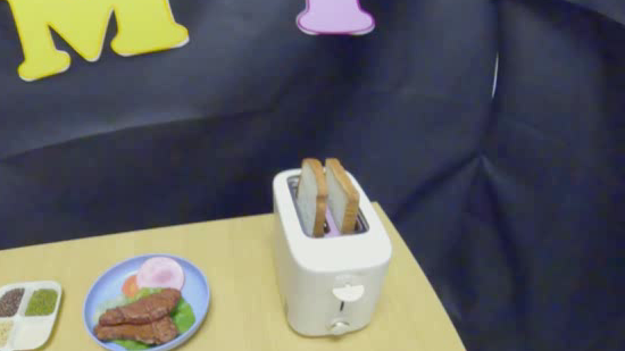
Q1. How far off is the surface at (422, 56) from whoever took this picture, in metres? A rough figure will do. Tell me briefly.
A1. From the viewpoint of this photo, the surface at (422, 56) is 0.77 metres away.

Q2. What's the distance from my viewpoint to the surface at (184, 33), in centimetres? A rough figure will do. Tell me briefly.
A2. Seen from the camera, the surface at (184, 33) lies at a depth of 63 centimetres.

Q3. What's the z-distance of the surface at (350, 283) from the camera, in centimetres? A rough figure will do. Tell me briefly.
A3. The estimated depth of the surface at (350, 283) from the camera is 41 centimetres.

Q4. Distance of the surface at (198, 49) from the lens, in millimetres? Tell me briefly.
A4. From where the picture was taken, the surface at (198, 49) is about 652 millimetres away.

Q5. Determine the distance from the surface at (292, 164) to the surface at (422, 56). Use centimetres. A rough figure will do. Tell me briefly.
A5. Taking depth into account, the surface at (292, 164) and the surface at (422, 56) are 43 centimetres apart.

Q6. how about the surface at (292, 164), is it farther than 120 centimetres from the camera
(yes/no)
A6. no

